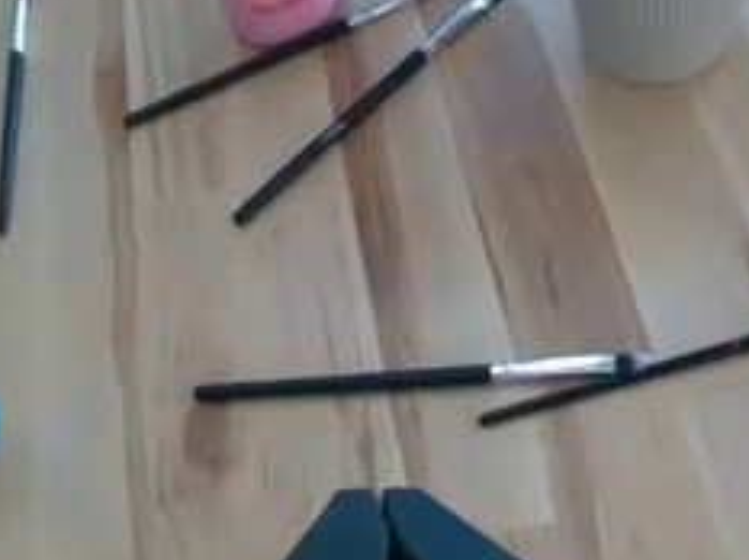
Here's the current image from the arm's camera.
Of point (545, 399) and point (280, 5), point (545, 399) is lower.
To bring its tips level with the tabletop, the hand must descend 21.4 centimeters.
